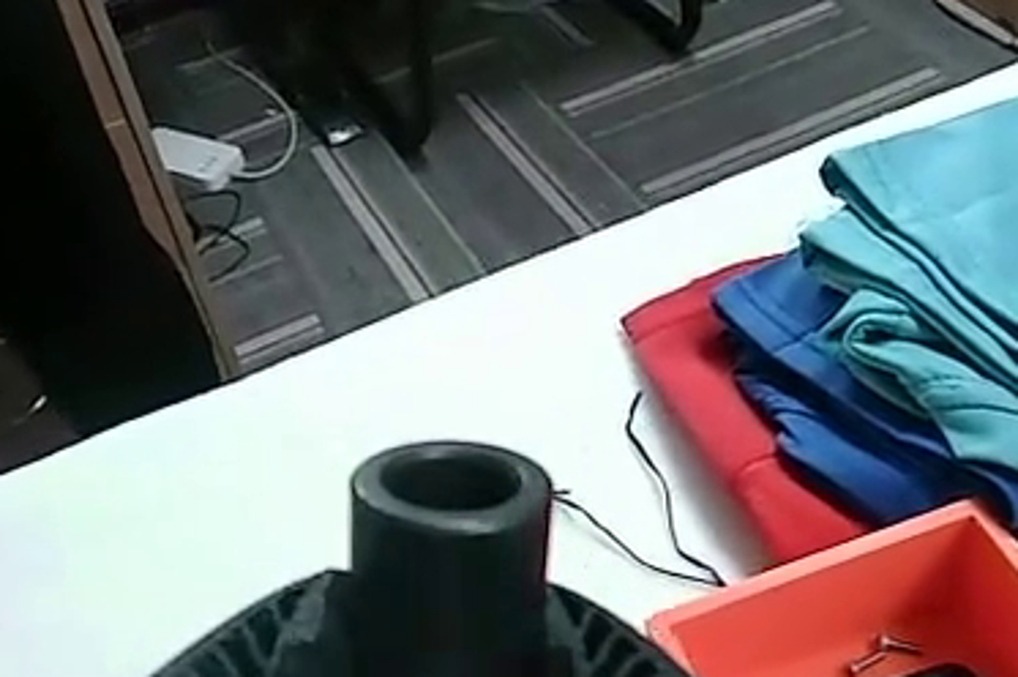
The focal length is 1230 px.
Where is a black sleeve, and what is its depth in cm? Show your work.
Location: (448, 599)
Opposite edges: (357, 643), (548, 645)
Size in pixels = sqrt((548 - 357)^2 + (645 - 643)^2) = 191 px
Actual size: about 2.0 cm
Distance = focal length * actual size / size in pixels = 1230 * 2.0 / 191 = 12.9 cm
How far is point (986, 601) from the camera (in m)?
0.349
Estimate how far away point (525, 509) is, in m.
0.124
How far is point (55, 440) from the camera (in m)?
1.416
